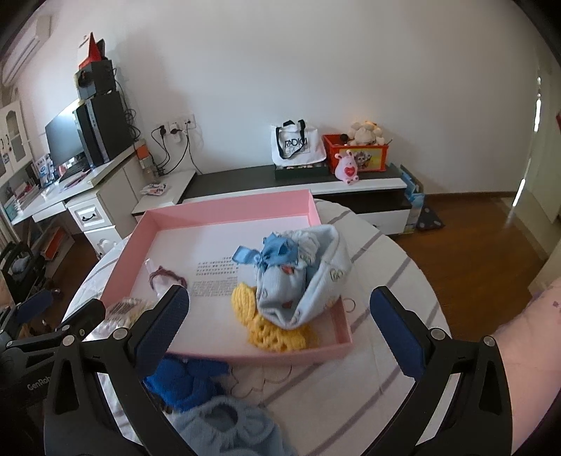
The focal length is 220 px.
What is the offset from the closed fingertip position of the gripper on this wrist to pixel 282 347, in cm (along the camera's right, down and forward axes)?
(0.3, 6.6, 3.4)

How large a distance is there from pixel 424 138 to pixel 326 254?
1.671 meters

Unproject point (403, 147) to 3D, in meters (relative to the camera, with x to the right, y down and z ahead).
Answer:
(0.921, -0.579, 1.315)

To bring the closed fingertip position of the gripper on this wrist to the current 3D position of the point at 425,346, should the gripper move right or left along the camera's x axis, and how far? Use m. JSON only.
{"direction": "right", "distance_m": 0.052}

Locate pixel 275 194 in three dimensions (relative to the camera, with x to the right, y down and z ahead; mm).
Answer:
(-2, -51, 346)

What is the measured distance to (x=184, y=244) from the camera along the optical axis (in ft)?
1.116

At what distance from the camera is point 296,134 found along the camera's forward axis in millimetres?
1116

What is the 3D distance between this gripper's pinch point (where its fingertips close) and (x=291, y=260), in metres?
0.042

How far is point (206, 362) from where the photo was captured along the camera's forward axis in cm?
16.2

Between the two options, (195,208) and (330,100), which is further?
(330,100)

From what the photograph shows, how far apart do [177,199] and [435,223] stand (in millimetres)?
1811

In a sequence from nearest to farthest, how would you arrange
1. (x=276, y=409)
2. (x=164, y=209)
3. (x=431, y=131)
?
(x=276, y=409) < (x=164, y=209) < (x=431, y=131)

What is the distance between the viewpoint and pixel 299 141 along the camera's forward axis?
1.135 metres

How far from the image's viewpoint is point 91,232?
911 millimetres

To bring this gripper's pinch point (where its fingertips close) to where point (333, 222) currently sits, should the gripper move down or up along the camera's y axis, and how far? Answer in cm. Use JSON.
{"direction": "up", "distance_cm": 4.3}

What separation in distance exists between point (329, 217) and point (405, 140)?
1.393m

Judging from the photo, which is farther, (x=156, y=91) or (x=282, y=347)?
(x=156, y=91)

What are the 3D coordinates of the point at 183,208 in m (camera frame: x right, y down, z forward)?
(-0.163, -0.031, 0.352)

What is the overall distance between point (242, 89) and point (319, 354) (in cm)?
129.7

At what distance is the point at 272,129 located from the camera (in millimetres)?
1217

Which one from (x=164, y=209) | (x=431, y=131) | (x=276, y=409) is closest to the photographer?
(x=276, y=409)

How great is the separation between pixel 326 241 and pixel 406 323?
4.77 inches

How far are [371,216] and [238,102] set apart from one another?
3.341ft

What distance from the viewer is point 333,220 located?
0.353 m

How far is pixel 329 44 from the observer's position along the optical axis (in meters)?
0.890

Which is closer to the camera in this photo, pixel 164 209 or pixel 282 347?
pixel 282 347

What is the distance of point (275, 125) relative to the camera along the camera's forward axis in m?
1.218
